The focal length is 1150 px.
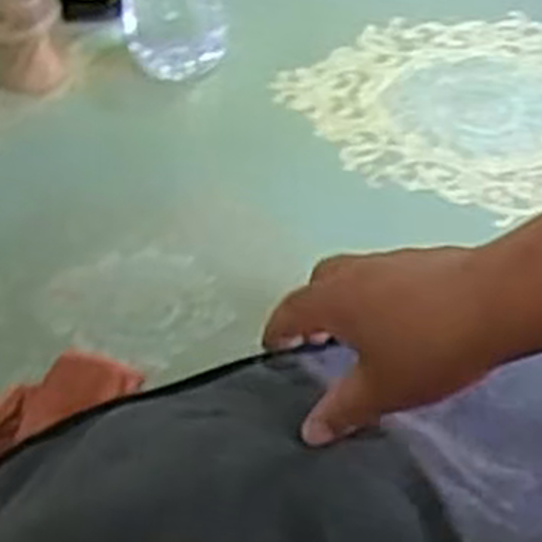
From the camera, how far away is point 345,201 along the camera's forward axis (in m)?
0.710

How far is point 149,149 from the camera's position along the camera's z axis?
2.444ft

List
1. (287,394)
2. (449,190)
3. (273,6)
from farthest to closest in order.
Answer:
1. (273,6)
2. (449,190)
3. (287,394)

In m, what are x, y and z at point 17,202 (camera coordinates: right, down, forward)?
(-0.154, -0.041, 0.725)

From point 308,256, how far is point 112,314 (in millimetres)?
119

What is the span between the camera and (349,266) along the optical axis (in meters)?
0.571

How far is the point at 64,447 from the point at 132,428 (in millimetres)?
35

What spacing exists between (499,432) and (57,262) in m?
0.279

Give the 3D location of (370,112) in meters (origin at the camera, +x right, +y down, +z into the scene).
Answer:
(0.065, -0.102, 0.751)

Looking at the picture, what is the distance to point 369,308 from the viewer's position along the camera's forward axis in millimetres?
536

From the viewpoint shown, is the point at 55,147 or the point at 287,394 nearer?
the point at 287,394

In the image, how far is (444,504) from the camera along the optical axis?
21.02 inches

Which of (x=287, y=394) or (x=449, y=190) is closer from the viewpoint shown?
(x=287, y=394)

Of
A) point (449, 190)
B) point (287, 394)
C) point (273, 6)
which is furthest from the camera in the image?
point (273, 6)

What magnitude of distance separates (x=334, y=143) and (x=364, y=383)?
0.785 ft

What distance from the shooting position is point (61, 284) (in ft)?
2.237

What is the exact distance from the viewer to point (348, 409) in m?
0.560

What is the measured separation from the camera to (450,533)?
1.709ft

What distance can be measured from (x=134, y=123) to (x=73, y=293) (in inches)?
5.47

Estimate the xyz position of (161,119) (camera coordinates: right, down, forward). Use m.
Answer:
(-0.069, -0.096, 0.759)

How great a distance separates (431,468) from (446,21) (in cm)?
38.2

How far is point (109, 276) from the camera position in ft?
2.240
